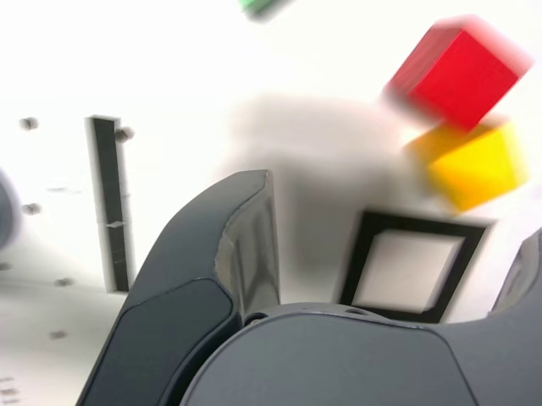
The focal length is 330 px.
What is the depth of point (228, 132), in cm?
21.5
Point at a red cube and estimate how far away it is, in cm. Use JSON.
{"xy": [461, 67], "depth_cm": 15.9}
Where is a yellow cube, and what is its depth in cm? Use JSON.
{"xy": [475, 167], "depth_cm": 17.8}
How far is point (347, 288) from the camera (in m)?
0.27
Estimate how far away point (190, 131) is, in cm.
21.6
